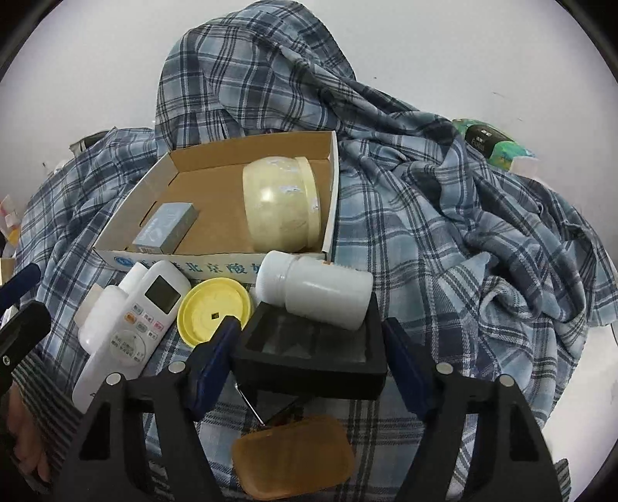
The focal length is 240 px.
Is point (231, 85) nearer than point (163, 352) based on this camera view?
No

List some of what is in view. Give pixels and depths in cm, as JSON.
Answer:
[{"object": "remote", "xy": [131, 324], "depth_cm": 12.9}]

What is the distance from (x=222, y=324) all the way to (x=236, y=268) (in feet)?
0.202

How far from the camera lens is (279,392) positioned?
0.286 feet

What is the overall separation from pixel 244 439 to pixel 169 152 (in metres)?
0.346

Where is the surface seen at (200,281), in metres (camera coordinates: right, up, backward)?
(-0.087, -0.019, -0.179)

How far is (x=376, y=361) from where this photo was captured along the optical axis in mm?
83

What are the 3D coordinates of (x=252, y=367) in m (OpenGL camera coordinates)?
(-0.022, -0.043, -0.085)

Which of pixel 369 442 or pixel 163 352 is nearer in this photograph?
pixel 369 442

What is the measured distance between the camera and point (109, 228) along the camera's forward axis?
0.629 feet

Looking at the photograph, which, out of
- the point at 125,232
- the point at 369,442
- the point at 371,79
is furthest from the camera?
the point at 371,79

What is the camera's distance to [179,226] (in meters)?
0.209

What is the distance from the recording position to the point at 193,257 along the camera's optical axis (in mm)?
153

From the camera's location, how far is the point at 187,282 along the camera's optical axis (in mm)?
170

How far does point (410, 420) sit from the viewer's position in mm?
100

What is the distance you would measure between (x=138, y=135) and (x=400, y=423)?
1.645ft

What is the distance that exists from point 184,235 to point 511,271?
28.6cm

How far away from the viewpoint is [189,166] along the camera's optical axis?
0.291 m
